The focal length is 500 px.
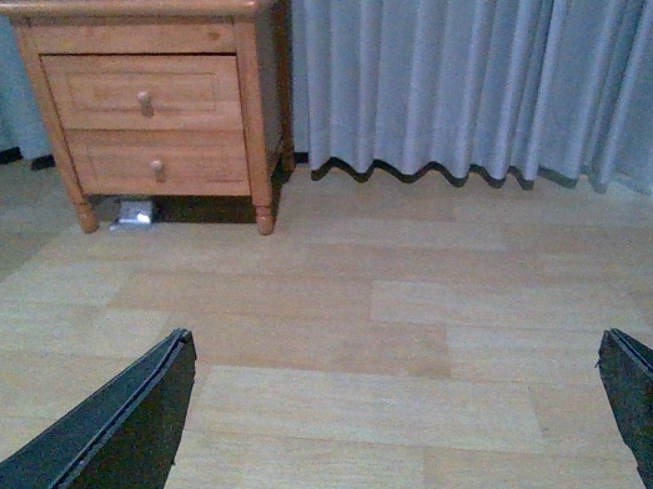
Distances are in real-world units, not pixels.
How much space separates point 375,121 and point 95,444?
4.061 ft

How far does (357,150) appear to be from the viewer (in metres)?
1.286

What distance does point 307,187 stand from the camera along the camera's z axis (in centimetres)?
135.4

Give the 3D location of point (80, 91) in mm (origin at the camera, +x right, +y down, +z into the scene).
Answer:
(-470, -294, 968)

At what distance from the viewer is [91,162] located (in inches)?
41.26

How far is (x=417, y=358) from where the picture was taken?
0.834m

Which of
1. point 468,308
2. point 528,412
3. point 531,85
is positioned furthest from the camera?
point 531,85

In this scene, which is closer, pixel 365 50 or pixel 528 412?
pixel 528 412

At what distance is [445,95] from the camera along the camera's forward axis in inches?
46.92

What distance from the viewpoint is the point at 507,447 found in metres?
0.683

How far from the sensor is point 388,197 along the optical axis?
4.286 feet

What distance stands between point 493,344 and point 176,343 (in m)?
0.840

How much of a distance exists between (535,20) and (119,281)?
3.417ft

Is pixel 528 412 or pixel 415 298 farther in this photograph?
pixel 415 298

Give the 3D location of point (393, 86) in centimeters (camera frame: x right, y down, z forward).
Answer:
(16.4, -38.4, 119.4)

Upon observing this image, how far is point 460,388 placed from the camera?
77.7cm

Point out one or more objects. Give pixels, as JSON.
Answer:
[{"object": "nightstand", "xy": [142, 0]}]

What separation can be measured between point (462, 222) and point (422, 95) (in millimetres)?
321
